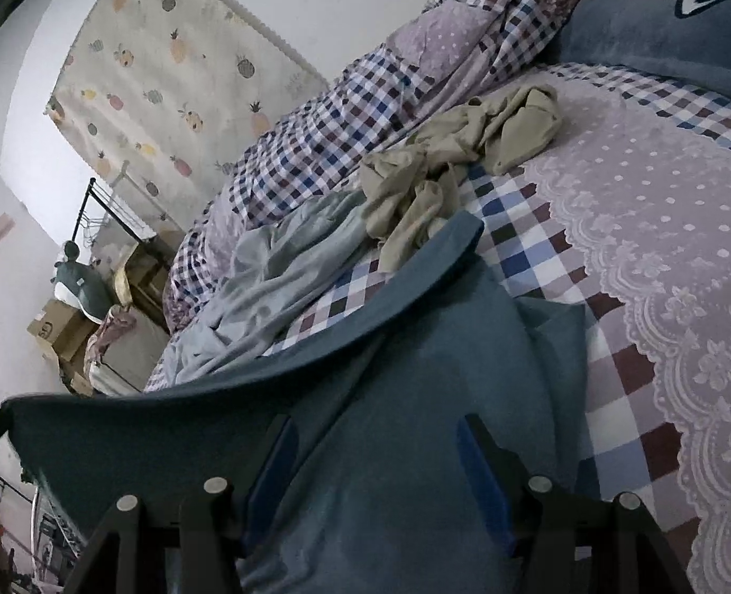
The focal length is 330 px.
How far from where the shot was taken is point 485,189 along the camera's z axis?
355mm

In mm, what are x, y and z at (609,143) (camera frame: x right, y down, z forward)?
(270, -186, 261)

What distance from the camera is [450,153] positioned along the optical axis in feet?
1.305

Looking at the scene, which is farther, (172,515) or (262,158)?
(262,158)

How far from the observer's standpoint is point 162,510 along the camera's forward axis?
59 mm

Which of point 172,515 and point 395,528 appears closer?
point 172,515

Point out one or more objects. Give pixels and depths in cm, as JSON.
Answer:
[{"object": "blue garment", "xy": [394, 445], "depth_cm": 18.6}, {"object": "grey garment", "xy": [279, 281], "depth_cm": 42.7}]

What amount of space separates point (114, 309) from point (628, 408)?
5.849ft

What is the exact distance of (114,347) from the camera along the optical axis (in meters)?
1.176

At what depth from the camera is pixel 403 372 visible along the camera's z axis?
226mm

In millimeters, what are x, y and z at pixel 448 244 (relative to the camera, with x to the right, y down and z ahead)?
(71, -47, 275)

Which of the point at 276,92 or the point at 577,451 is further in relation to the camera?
the point at 276,92

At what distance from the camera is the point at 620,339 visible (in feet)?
0.441

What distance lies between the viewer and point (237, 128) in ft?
3.901

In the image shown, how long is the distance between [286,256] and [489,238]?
0.327 m

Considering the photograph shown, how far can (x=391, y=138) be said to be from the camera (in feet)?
2.397

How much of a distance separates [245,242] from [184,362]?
0.973 ft

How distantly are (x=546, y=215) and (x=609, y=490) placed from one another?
23.9cm
